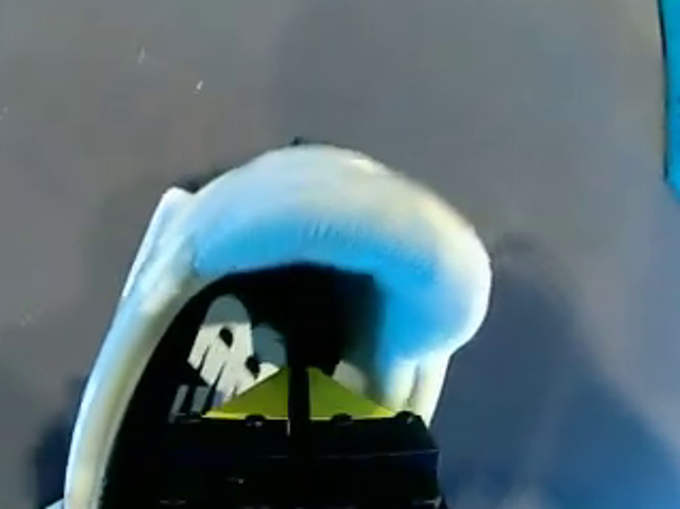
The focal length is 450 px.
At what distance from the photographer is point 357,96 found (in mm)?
184

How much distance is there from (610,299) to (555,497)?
124mm

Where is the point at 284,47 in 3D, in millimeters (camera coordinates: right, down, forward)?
(-22, -87, 174)

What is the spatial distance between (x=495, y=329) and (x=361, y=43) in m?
0.15

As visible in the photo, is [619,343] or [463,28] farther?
[619,343]

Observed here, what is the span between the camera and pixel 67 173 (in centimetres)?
14.6

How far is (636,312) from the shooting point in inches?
9.55

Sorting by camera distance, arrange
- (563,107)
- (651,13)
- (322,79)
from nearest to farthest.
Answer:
(322,79) < (563,107) < (651,13)

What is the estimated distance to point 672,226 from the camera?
261mm

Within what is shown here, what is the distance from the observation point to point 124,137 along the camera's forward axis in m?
0.15

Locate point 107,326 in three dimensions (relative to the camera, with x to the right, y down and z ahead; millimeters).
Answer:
(-86, 29, 151)

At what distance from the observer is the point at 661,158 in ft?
0.85

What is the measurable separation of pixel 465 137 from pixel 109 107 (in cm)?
15.7

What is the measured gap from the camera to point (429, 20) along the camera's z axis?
0.648 ft

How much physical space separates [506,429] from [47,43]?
278 mm

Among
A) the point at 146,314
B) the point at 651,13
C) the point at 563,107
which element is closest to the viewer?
the point at 146,314

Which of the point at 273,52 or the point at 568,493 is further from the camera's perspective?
the point at 568,493

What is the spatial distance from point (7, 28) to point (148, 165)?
9.4cm

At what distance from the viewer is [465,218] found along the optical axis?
0.654 feet

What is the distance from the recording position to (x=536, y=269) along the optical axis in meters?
0.21

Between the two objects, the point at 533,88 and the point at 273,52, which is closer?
the point at 273,52

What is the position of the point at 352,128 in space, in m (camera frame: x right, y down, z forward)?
(0.006, -0.052, 0.183)

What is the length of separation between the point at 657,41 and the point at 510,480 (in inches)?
13.61
